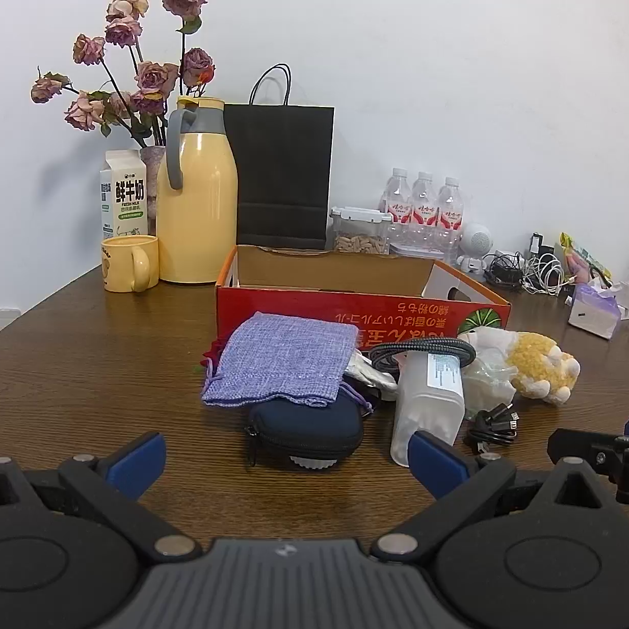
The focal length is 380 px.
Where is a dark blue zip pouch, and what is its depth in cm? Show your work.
Location: (306, 428)
Endpoints: (249, 440), (363, 425)
Size in the image = √((363 − 249)² + (440 − 425)²) = 115 px
Actual size ≈ 7.1 cm
Distance from the camera = focal length × actual size ÷ size in the image = 380 × 7.1 ÷ 115 = 23.5 cm
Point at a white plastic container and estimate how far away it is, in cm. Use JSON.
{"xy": [430, 403], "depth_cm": 22.4}
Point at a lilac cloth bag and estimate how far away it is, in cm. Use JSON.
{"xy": [280, 365], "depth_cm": 26.6}
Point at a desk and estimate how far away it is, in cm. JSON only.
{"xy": [35, 408], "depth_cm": 27.4}
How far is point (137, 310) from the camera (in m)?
0.493
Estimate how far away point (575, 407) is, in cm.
31.9
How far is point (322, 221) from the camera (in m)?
0.712
